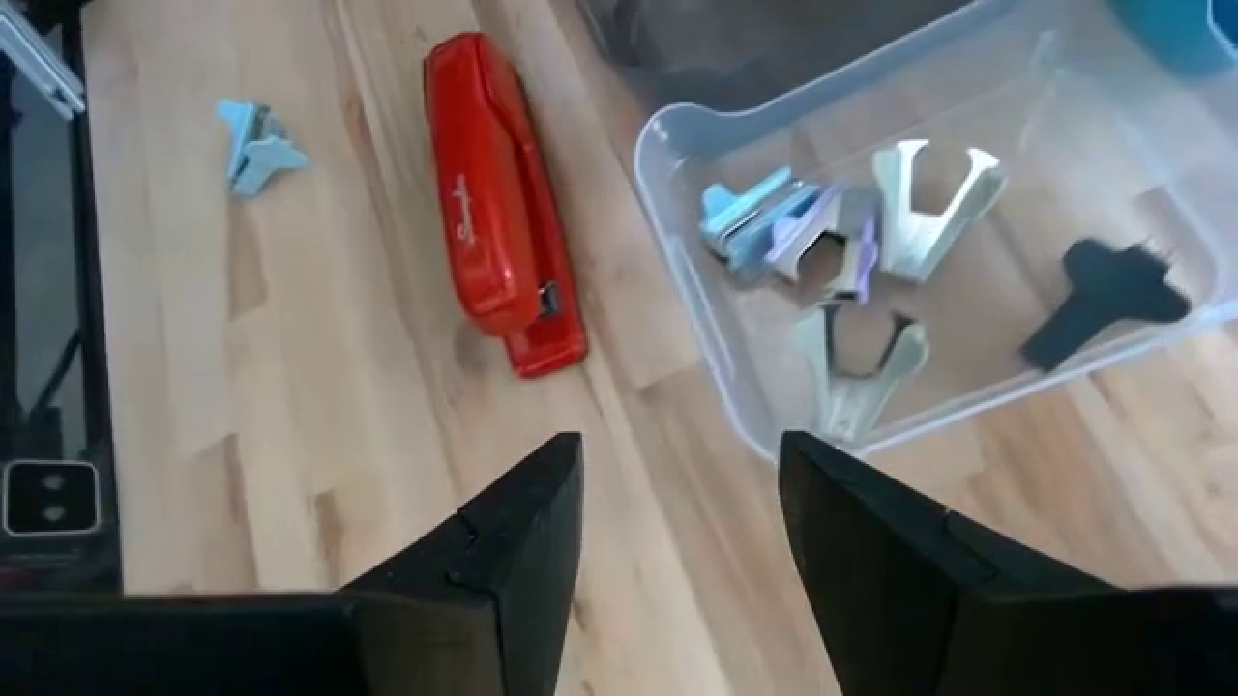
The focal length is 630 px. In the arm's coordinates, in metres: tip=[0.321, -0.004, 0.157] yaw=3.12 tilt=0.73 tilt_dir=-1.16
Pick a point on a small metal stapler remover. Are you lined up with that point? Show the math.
Small metal stapler remover: pixel (917, 232)
Where the gripper would land if lowered vertically: (795, 503)
Error right in the image: about 0.058 m
Error up in the image: about 0.103 m
Image right, in the arm's axes = (cos(yaw), sin(yaw)) = (cos(3.12), sin(3.12)) = (-1.000, 0.022)
Image up, in the arm's axes = (-sin(yaw), cos(yaw)) = (-0.022, -1.000)
Move = error right * image right + error up * image up = 0.058 * (-1.000, 0.022) + 0.103 * (-0.022, -1.000) = (-0.060, -0.102) m
New position = tip + move = (0.321, -0.004) + (-0.060, -0.102) = (0.261, -0.106) m
Distance to move = sqrt((-0.060)^2 + (-0.102)^2) = 0.118 m
Lined up (within 0.02 m)? 0.118 >= 0.02, so no
